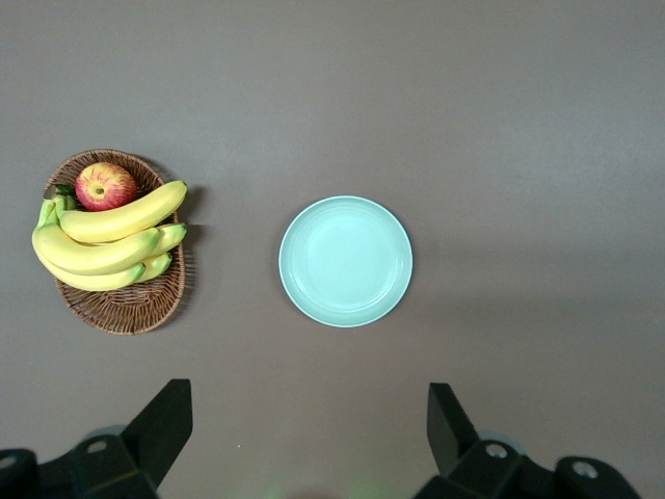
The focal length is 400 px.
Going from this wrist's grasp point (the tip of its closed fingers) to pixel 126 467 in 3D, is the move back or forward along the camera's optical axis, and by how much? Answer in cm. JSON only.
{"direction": "back", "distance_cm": 6.9}

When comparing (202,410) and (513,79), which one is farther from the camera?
(202,410)

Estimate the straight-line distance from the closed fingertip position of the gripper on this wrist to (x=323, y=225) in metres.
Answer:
0.461

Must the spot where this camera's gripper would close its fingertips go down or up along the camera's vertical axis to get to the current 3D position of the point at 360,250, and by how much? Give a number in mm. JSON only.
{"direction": "up", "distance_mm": 68}

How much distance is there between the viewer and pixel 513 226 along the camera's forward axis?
0.610 metres

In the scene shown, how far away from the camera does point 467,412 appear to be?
657 millimetres

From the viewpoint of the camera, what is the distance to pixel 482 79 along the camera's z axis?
580mm

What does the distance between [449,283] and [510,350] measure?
0.493ft

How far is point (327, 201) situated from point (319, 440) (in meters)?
0.399

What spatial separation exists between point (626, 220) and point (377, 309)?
399 millimetres

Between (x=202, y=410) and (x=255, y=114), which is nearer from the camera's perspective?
(x=255, y=114)

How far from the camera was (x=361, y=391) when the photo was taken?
2.158 ft

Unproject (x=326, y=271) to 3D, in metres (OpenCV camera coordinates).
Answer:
(-0.014, 0.028, 0.623)

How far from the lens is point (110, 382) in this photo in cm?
66.9

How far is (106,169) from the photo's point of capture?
554mm

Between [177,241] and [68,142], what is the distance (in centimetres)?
23.9

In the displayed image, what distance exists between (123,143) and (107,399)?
42.3cm

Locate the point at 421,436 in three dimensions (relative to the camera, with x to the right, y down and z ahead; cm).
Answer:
(14.2, 30.3, 66.6)

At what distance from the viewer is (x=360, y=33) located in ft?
1.888

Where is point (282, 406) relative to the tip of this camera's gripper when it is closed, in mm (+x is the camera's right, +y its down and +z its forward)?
(-79, 192, 502)

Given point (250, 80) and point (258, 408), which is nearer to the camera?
point (250, 80)

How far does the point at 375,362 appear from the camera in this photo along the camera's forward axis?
649 millimetres

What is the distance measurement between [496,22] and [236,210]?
0.466m

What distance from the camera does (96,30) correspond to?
58.4cm

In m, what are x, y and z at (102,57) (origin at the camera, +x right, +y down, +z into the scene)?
(-0.345, -0.290, 0.589)
